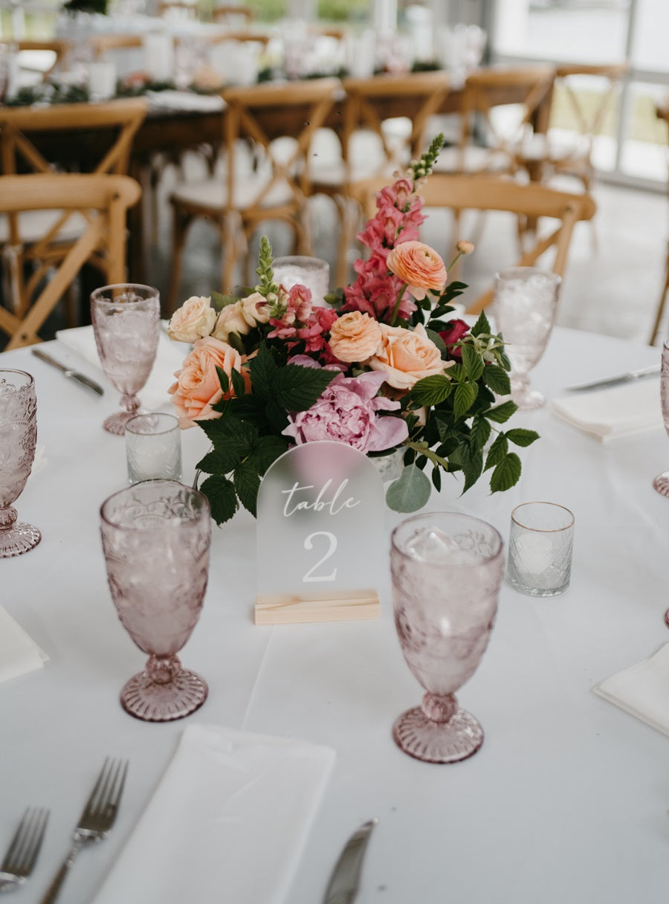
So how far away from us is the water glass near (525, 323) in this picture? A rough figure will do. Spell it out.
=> One hundred seventy centimetres
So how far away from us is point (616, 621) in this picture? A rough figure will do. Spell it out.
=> One hundred thirty-three centimetres
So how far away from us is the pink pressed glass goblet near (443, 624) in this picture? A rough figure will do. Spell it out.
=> One hundred sixteen centimetres
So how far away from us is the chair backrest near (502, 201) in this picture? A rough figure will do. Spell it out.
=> Two hundred twenty-five centimetres
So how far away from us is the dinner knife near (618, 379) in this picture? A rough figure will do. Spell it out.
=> One hundred seventy-five centimetres
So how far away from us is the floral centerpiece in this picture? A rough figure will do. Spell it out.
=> One hundred thirty-nine centimetres
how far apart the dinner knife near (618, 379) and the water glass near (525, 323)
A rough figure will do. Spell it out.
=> Fourteen centimetres
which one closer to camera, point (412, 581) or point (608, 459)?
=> Point (412, 581)
